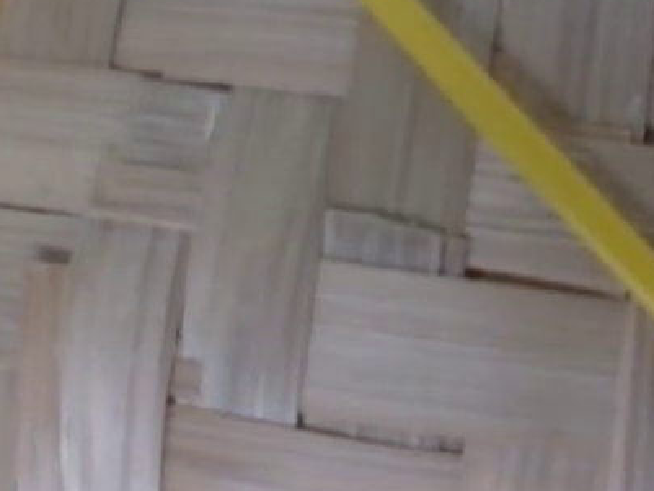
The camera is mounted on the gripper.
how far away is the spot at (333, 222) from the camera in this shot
148 millimeters

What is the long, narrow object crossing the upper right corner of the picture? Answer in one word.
Strip

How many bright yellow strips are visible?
There is one bright yellow strip.

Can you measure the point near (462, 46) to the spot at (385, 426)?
39 millimeters

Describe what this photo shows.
The photo is a slightly blurry close-up of a surface woven from wide, flat strips in pale beige and grey tones. The strips cross over and under each other, with thin dark gaps at some of the edges. A narrow yellow strip runs diagonally across the upper right.

